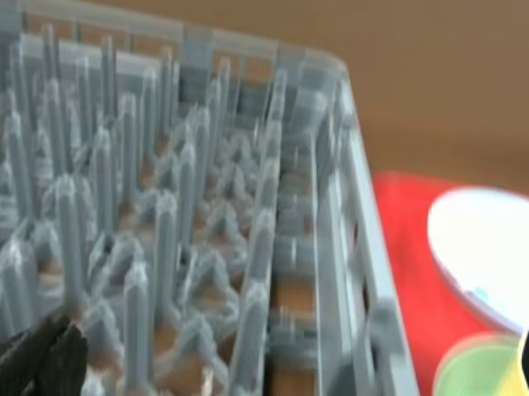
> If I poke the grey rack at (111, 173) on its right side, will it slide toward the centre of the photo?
No
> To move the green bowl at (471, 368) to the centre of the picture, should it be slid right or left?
Left
